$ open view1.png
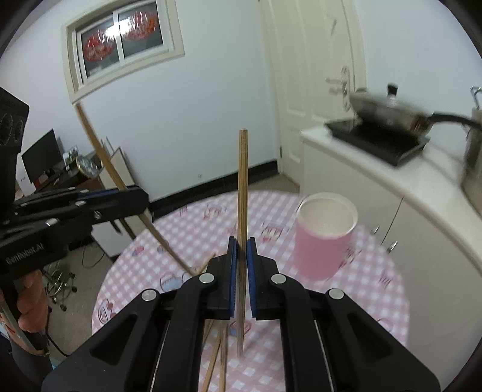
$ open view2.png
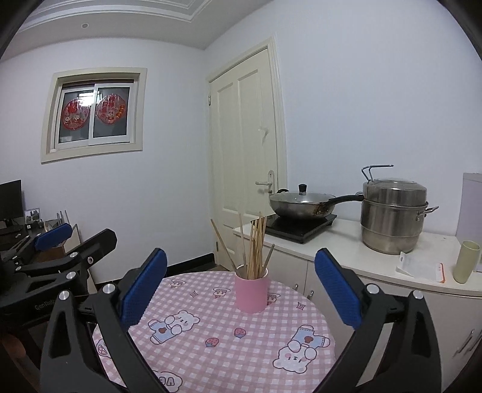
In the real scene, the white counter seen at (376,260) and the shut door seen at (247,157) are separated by 119.8 centimeters, point to point.
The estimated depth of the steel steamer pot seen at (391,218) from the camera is 45.0 centimeters.
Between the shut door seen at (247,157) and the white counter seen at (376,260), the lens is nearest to the white counter.
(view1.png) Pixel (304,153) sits 60.5 centimeters from the camera.
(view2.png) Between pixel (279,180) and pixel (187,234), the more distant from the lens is pixel (187,234).
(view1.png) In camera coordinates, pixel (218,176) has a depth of 179.0 centimeters.
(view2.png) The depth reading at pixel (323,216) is 72.2 centimeters.
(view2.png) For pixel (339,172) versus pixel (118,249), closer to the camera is pixel (339,172).
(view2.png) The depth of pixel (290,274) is 62.7 centimeters.
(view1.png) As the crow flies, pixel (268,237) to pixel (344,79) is 94.2 centimeters.
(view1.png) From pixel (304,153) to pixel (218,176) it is 126.2 centimeters.
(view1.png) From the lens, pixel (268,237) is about 34.2 centimeters away.
